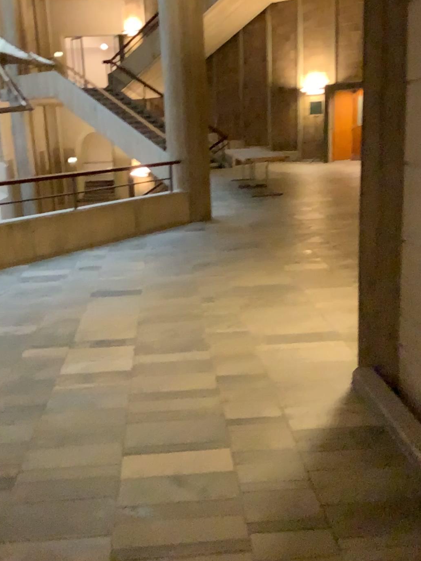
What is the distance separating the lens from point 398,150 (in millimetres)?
3306

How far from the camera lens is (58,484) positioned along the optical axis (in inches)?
109

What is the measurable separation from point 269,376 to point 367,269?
0.84 metres

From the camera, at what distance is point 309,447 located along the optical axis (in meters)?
2.99

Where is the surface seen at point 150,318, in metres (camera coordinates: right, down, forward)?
(-0.46, 0.29, 4.95)

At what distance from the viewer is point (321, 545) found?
2.32m

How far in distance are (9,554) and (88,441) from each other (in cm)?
83

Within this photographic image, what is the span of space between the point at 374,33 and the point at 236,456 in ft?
7.12

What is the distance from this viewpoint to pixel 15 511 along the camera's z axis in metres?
2.58

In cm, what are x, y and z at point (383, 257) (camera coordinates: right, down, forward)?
(94, -13, 353)

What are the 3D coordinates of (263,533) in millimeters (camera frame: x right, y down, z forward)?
(195, 926, 2399)

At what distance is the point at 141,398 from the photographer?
3.58 metres

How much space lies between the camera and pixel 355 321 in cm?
451

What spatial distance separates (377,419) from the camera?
3.20 meters

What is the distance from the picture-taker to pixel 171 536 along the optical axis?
240cm

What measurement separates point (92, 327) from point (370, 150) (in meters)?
2.42
